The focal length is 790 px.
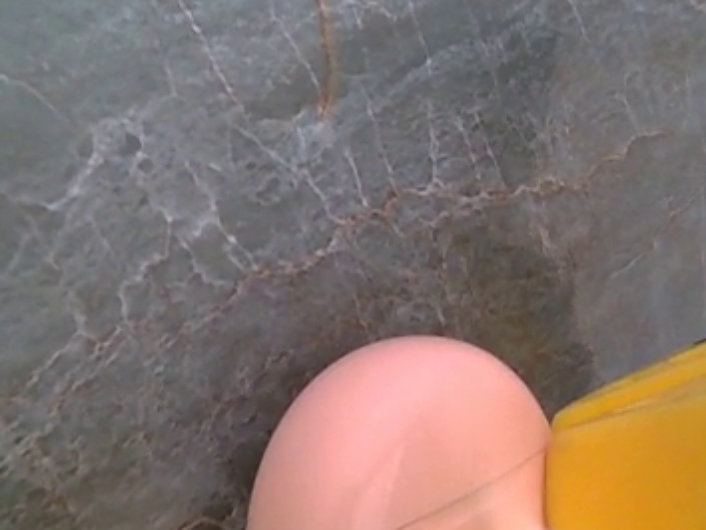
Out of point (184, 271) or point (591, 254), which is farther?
point (591, 254)

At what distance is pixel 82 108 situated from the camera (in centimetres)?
8.6

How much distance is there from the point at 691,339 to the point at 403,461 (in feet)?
0.318

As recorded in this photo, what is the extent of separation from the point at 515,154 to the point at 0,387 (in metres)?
0.084

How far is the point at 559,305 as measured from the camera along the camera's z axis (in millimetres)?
135

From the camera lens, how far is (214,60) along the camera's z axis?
3.78 inches

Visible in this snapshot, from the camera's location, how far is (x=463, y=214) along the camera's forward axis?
121mm

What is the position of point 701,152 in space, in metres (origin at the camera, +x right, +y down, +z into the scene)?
(0.071, -0.023, 0.162)

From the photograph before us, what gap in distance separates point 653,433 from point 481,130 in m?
0.055

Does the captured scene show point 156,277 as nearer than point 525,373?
Yes

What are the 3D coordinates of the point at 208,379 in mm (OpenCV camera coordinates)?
(-18, 14, 95)

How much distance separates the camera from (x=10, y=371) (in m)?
0.081

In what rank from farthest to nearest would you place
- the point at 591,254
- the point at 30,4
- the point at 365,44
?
the point at 591,254
the point at 365,44
the point at 30,4

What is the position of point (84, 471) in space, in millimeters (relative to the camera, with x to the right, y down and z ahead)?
(-30, 23, 85)

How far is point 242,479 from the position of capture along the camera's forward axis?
9.7 cm

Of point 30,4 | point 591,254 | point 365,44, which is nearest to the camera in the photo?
point 30,4

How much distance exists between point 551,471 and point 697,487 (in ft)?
0.071

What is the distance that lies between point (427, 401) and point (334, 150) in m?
0.036

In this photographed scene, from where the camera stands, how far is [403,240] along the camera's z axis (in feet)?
0.373

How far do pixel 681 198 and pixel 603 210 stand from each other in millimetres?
26

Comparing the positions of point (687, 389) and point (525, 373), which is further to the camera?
point (525, 373)

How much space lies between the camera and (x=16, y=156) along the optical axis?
0.270 ft

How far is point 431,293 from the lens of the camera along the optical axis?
0.383 feet
